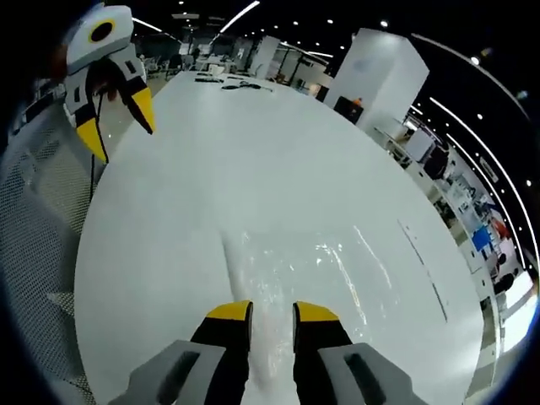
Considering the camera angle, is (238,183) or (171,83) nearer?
(238,183)

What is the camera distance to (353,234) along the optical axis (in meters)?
0.272

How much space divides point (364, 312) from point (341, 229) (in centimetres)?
13.6

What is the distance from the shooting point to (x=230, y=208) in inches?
8.78

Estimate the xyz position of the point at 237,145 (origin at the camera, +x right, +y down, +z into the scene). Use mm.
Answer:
(-66, -142, 329)

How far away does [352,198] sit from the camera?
0.346 m

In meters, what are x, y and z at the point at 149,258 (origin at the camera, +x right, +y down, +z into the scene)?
(-0.122, 0.042, 0.146)

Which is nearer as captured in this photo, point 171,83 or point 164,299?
point 164,299

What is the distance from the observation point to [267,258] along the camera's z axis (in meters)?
0.194

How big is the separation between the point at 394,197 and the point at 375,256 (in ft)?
1.077

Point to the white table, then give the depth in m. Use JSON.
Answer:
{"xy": [254, 152], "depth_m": 0.332}

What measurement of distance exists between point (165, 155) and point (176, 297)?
226mm

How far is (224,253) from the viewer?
18.1 centimetres

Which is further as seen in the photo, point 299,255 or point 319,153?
point 319,153

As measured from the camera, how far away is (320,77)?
4.450 meters

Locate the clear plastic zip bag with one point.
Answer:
(312, 261)

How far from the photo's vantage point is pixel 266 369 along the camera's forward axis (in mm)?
116

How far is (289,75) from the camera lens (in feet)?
15.106

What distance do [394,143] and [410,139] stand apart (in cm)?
25.2
